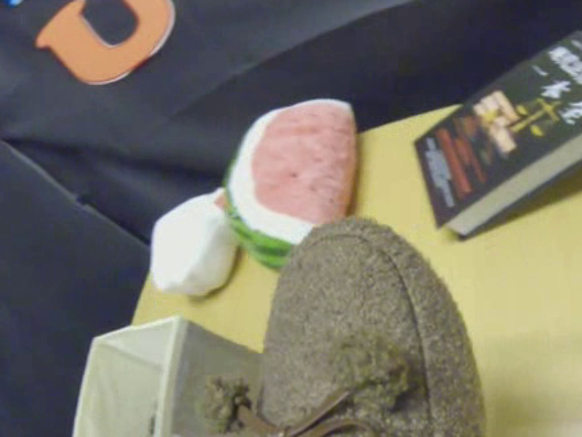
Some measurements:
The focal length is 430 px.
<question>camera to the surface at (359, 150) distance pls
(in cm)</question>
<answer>66.5</answer>
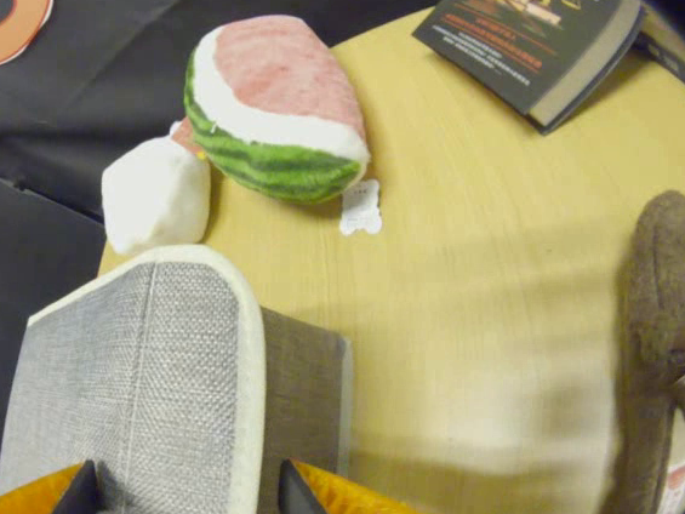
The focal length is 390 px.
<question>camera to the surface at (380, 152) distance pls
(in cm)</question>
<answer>35.0</answer>
